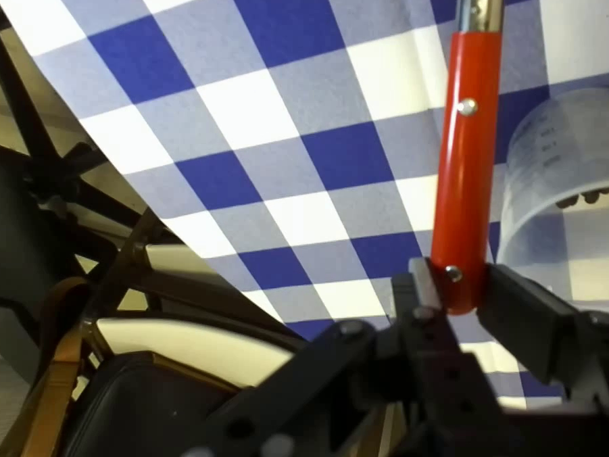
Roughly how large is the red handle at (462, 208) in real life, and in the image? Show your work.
Actual size ~ 8.7 cm
Edges: (454, 314), (476, 31)
Size in pixels = sqrt((476 - 454)**2 + (314 - 31)**2) = 284 px
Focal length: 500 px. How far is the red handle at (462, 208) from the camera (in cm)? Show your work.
Distance = focal length * actual size / size in pixels = 500 * 8.7 / 284 = 15.3 cm
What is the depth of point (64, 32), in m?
0.262
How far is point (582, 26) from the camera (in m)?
0.218
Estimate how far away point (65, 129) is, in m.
1.359
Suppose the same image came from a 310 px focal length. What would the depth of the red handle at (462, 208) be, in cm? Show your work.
Distance = focal length * actual size / size in pixels = 310 * 8.7 / 284 = 9.5 cm
